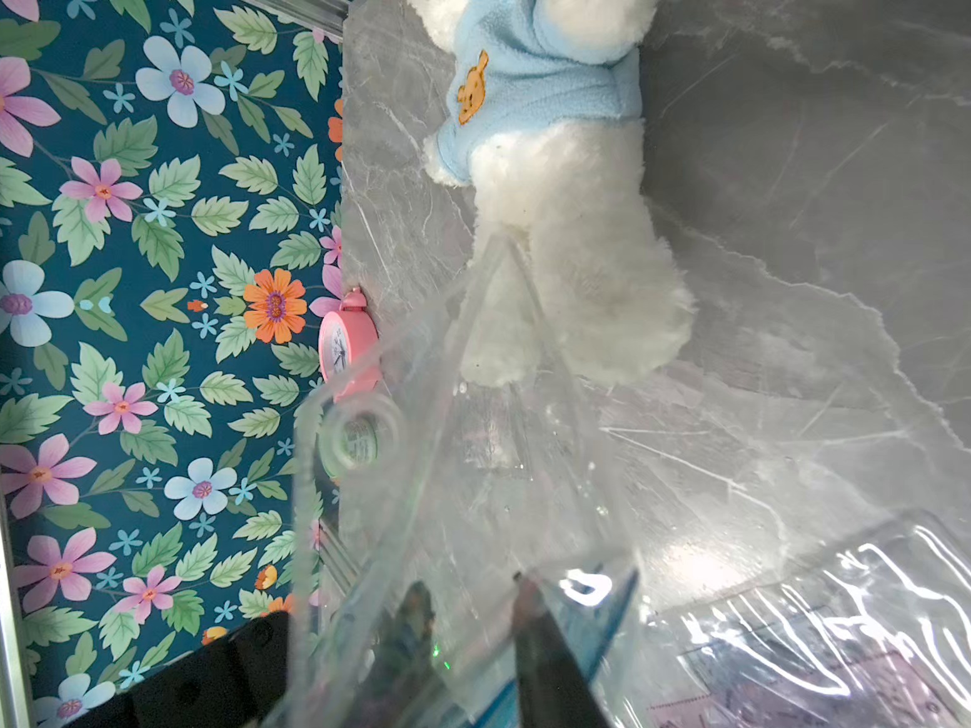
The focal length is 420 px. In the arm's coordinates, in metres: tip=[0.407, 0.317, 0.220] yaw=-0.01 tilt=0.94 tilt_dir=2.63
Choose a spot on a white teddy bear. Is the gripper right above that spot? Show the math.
White teddy bear: at (540, 136)
Where the gripper would land: (761, 452)
Gap right in the picture ≈ -0.079 m
Gap up in the picture ≈ 0.153 m
Picture right, in the arm's axes = (cos(yaw), sin(yaw)) = (cos(-0.01), sin(-0.01)) = (1.000, -0.010)
Picture up, in the arm's axes = (-sin(yaw), cos(yaw)) = (0.010, 1.000)
Move = gap right * picture right + gap up * picture up = -0.079 * (1.000, -0.010) + 0.153 * (0.010, 1.000) = (-0.077, 0.154) m
New position = tip + move = (0.407, 0.317) + (-0.077, 0.154) = (0.330, 0.471) m
Length of the move = sqrt((-0.077)^2 + 0.154^2) = 0.172 m
Lined up (within 0.02 m)? 0.172 >= 0.02, so no
